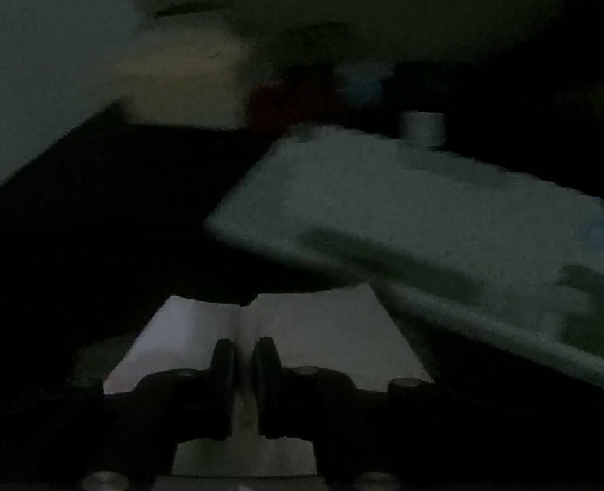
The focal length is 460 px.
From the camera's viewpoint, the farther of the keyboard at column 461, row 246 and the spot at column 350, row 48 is the spot at column 350, row 48.
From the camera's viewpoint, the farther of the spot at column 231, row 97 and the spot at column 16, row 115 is the spot at column 16, row 115.
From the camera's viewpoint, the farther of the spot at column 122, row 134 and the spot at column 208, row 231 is the spot at column 122, row 134.
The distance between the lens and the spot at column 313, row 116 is 42.9 cm.
